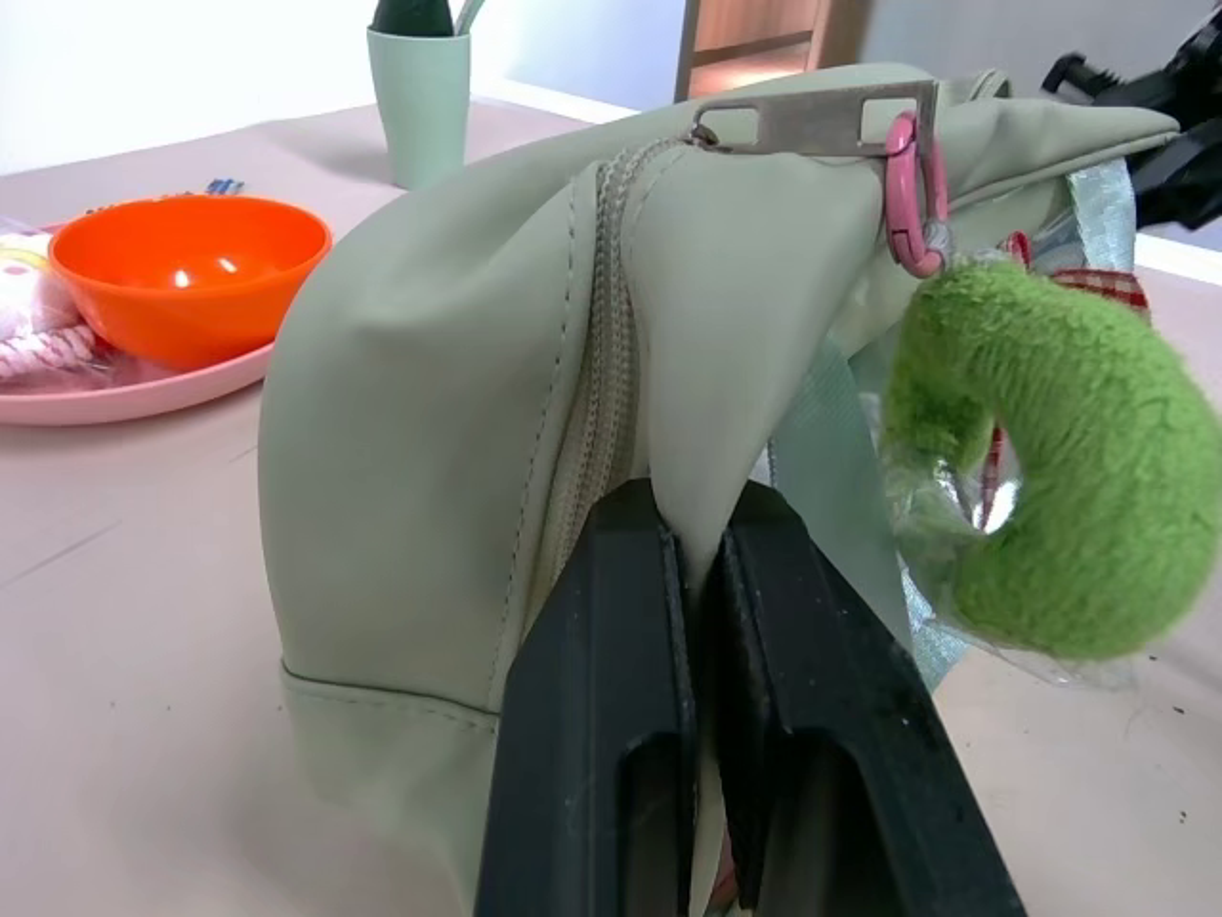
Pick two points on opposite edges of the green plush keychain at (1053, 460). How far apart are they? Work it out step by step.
True span: about 4.6 cm
Opposite edges: (1053, 283), (1053, 656)
Span in pixels = 656 - 283 = 373 px
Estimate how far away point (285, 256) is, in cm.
37.5
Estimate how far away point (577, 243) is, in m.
0.10
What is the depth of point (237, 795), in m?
0.19
